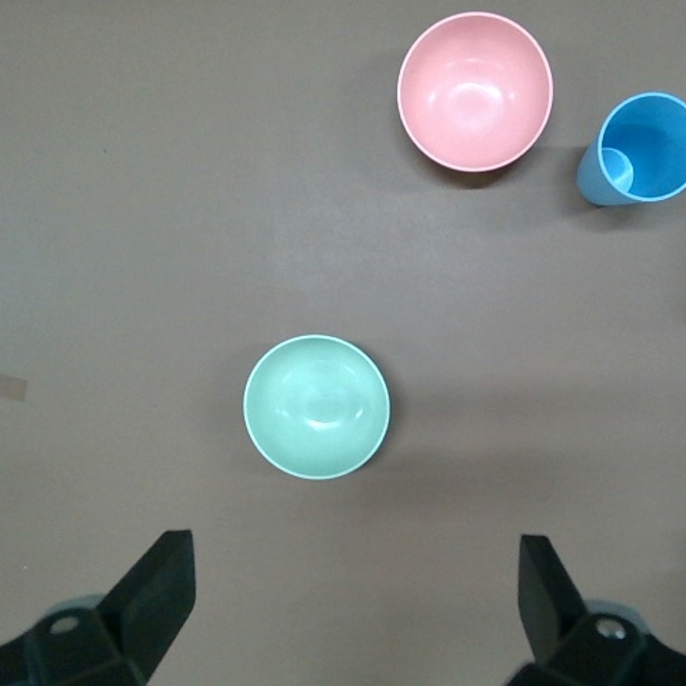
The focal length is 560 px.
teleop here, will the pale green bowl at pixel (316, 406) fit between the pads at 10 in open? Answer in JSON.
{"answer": true}
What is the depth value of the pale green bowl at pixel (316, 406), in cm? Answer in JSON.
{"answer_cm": 55.6}
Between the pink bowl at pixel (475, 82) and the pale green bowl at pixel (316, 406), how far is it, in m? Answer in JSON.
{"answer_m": 0.346}
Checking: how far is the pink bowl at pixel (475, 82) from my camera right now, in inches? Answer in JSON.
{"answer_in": 20.2}
